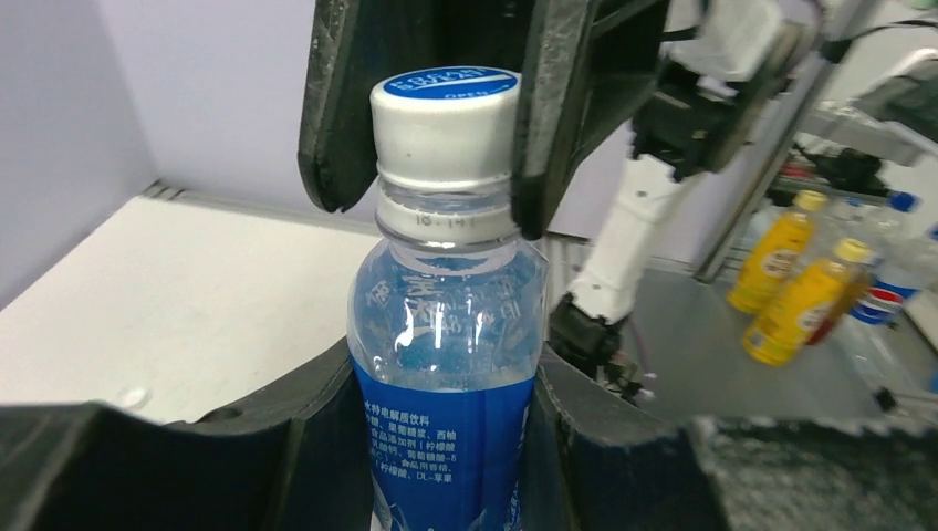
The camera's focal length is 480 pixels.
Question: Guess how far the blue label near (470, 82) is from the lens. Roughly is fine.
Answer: 0.09 m.

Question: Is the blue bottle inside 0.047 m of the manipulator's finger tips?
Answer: No.

